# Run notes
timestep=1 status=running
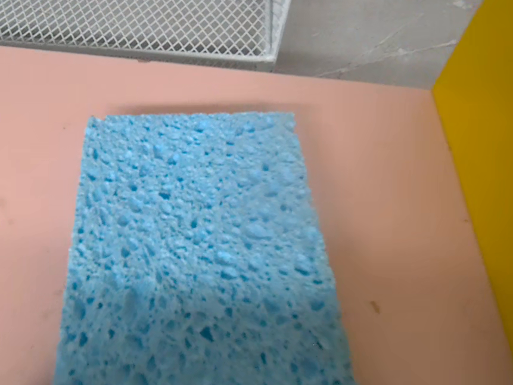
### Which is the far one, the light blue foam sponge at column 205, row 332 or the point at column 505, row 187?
The point at column 505, row 187

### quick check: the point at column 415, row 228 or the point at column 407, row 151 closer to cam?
The point at column 415, row 228

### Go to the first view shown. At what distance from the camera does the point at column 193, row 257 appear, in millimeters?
~105 mm

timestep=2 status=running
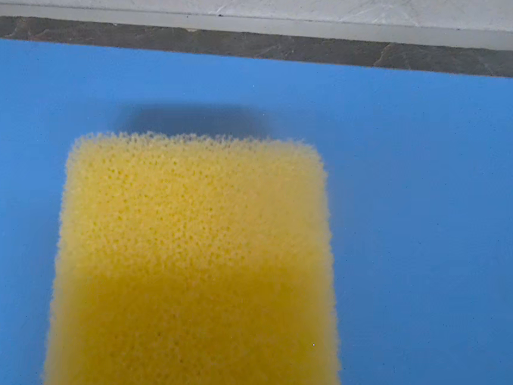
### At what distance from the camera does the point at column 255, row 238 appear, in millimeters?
~102 mm

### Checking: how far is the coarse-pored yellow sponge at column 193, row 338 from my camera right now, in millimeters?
~89 mm

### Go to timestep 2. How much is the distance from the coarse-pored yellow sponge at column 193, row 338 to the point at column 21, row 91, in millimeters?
~108 mm

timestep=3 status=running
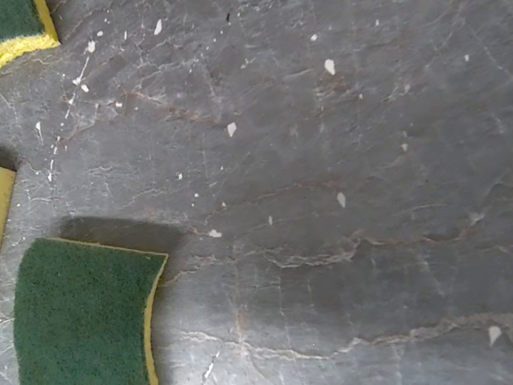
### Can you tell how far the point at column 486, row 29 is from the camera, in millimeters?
~198 mm

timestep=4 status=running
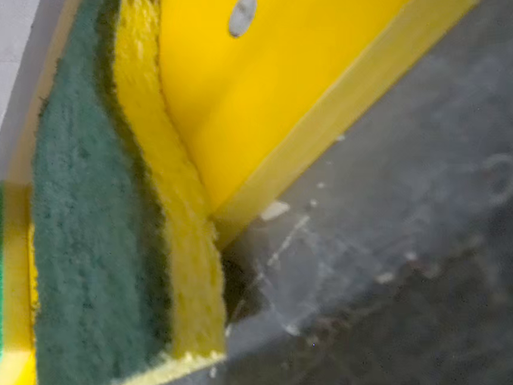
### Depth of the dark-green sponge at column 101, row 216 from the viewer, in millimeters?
~96 mm

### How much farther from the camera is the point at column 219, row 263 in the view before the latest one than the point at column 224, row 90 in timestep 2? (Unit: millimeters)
42 mm

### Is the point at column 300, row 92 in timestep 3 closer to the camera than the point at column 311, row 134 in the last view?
No

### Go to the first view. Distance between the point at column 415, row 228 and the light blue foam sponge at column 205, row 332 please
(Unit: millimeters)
~88 mm

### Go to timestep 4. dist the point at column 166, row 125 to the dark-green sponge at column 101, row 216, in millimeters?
~31 mm

